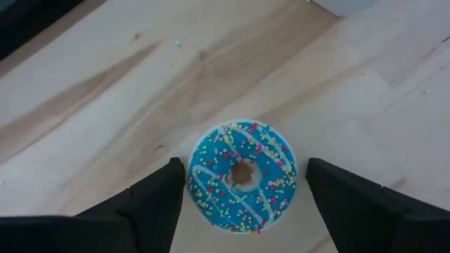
For alignment with the small teal sprinkled donut, how should the TCP move across and up or down in its own frame, in cm? That's 0.3 centimeters to the left and 0.7 centimeters up.
How far away from the viewer does the small teal sprinkled donut sit, in cm? Maybe 9.6 centimeters.
